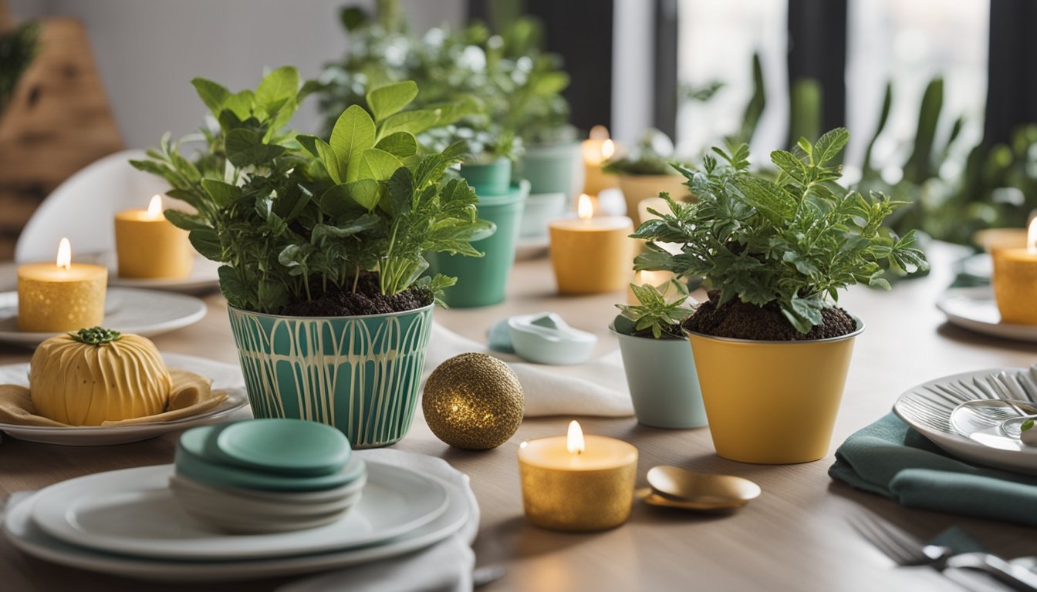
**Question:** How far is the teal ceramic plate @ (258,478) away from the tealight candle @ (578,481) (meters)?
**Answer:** 0.187

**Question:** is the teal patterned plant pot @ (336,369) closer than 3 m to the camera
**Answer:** Yes

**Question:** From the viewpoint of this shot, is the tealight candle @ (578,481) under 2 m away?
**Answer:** Yes

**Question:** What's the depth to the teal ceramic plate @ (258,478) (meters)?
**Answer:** 0.889

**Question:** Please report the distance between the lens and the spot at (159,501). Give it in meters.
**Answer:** 0.951

